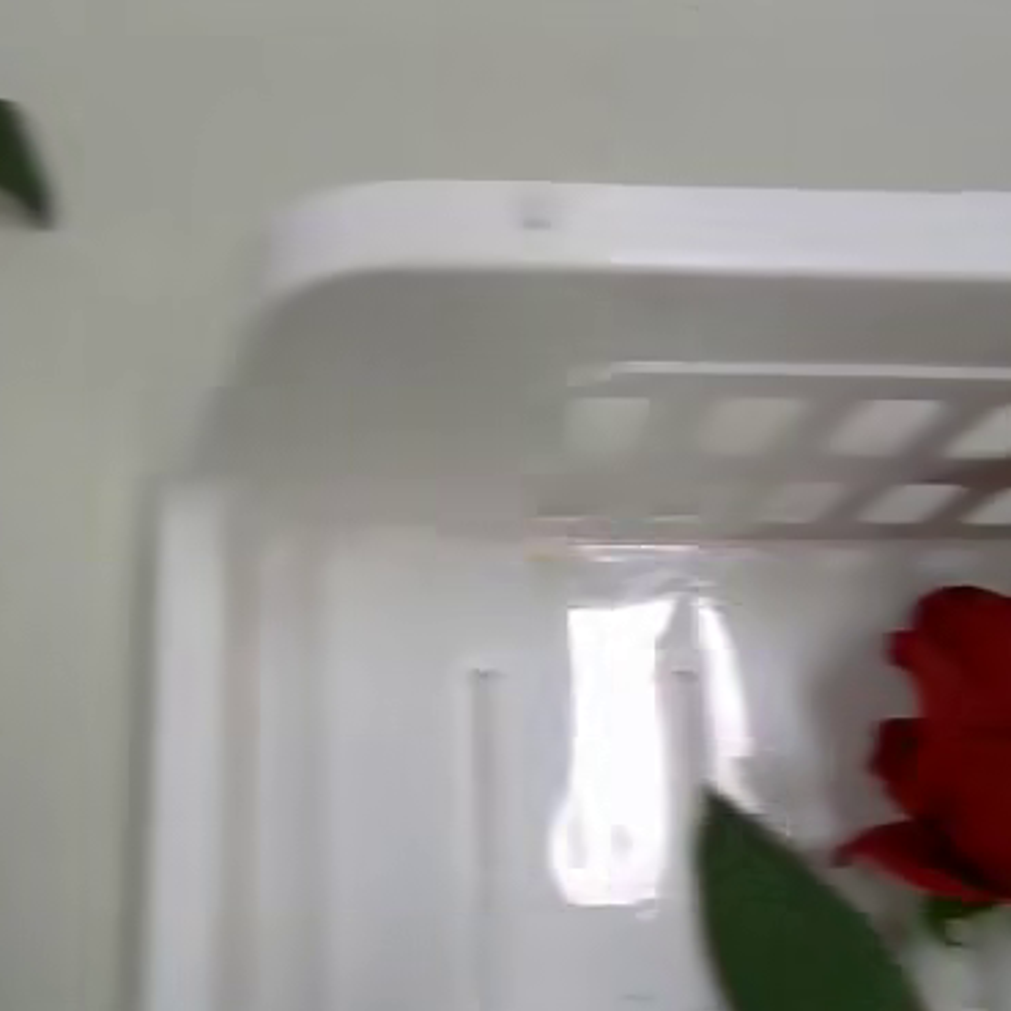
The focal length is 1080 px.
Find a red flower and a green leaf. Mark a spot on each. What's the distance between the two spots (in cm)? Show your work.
Red flower: at (982, 741), depth ~ 21.5 cm
Green leaf: at (806, 968), depth ~ 22.3 cm
Offset across the image ~ 5.8 cm
Depth offset = 22.3 - 21.5 = 0.8 cm
Straight-line distance = sqrt(offset across the image**2 + depth offset**2) = sqrt(5.8**2 + 0.8**2) = 5.9 cm
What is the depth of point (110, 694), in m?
0.254
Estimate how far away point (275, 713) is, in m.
0.244
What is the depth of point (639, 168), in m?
0.289
